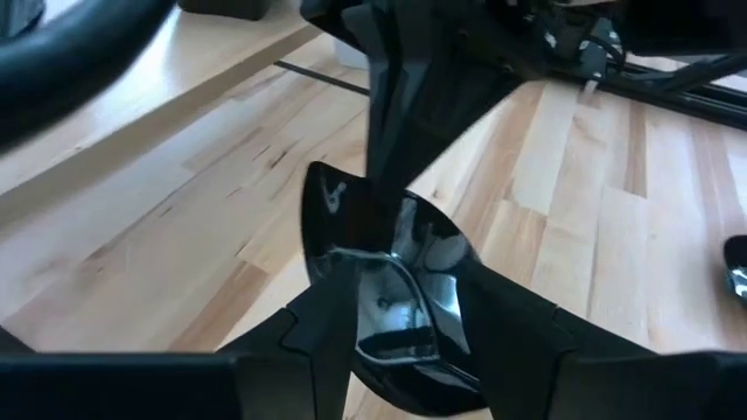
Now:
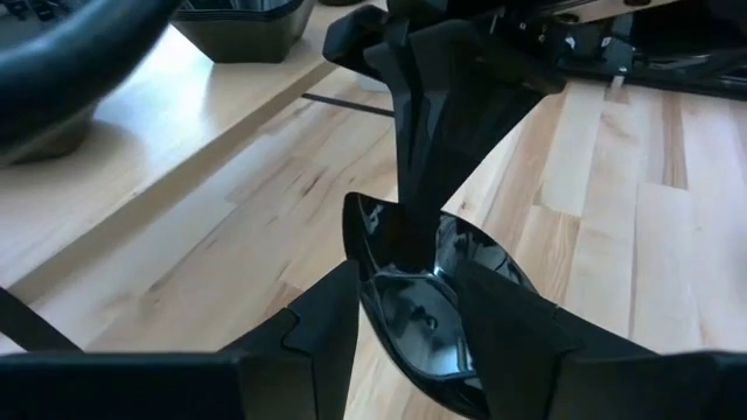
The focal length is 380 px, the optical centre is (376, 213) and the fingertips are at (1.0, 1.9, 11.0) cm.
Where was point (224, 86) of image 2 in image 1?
[193, 39]
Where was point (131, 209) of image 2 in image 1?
[72, 166]
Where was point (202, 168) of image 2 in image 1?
[159, 128]
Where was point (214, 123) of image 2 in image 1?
[178, 78]
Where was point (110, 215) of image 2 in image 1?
[46, 170]
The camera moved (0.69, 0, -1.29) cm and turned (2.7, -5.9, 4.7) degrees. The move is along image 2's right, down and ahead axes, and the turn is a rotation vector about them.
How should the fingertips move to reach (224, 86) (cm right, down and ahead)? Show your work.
In image 1: (193, 39)
Lens distortion: small
With the camera's turn undone = (193, 39) rotated by (-2.7, 5.9, -4.7) degrees = (230, 80)
Disparity in x = 230 − 224 = 6 px, too small to triangulate
Depth by eye ≈ 24.4 cm
Right of the camera = (x − centre x) × depth / focal length = (224 − 376) × 24.4 / 380 = -9.8 cm
Down from the camera = (y − centre y) × depth / focal length = (86 − 213) × 24.4 / 380 = -8.2 cm
Offset = (right, down, depth) − fingertips = (-9.8, -8.2, 24.4) − (1.0, 1.9, 11.0) = (-10.8, -10.1, 13.4) cm
Between the fingers? no
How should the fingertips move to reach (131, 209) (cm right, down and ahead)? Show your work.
In image 1: (72, 166)
Lens distortion: small
With the camera's turn undone = (72, 166) rotated by (-2.7, 5.9, -4.7) degrees = (130, 208)
Disparity in x = 130 − 131 = -1 px, too small to triangulate
Depth by eye ≈ 17.0 cm
Right of the camera = (x − centre x) × depth / focal length = (131 − 376) × 17.0 / 380 = -11.0 cm
Down from the camera = (y − centre y) × depth / focal length = (209 − 213) × 17.0 / 380 = -0.2 cm
Offset = (right, down, depth) − fingertips = (-11.0, -0.2, 17.0) − (1.0, 1.9, 11.0) = (-12.0, -2.1, 6.0) cm
Between the fingers? no
